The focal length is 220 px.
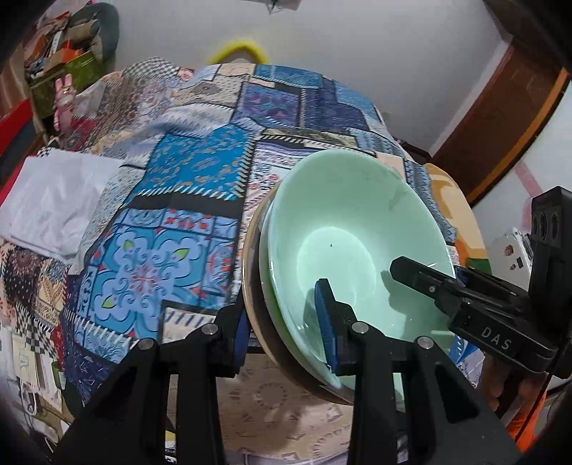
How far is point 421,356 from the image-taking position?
0.057 meters

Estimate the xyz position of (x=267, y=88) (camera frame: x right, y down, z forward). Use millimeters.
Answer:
(-64, -473, 616)

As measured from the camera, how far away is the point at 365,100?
740 millimetres

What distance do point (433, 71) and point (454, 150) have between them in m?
0.869

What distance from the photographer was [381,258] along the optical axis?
160mm

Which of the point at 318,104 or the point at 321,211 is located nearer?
the point at 321,211

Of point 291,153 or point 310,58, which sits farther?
point 310,58

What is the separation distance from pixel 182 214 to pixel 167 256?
59mm

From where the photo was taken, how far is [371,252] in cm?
16.2

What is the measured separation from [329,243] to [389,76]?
185.3 centimetres

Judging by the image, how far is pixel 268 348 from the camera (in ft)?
0.281

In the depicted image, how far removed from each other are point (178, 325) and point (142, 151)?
0.406 m

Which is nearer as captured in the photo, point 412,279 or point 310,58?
point 412,279

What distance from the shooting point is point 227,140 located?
0.359 meters

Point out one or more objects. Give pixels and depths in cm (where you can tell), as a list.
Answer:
- white folded cloth (53, 200)
- wooden door (501, 118)
- brown plate (251, 286): 9.5 cm
- pale green bowl (354, 229): 16.1 cm

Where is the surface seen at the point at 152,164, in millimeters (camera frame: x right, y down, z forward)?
(-286, -142, 390)

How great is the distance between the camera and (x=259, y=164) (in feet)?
1.100

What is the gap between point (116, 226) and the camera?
0.741ft
